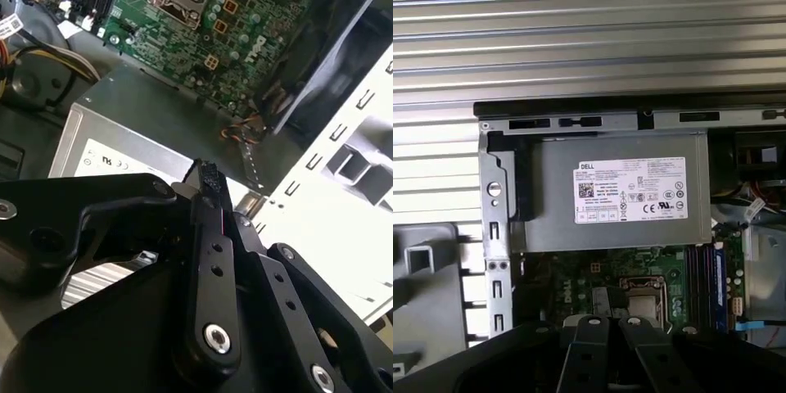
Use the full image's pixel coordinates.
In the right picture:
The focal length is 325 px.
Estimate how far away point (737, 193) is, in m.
0.367
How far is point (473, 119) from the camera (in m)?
0.376
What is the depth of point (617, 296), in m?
0.155
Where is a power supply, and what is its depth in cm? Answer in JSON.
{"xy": [613, 201], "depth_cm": 22.3}
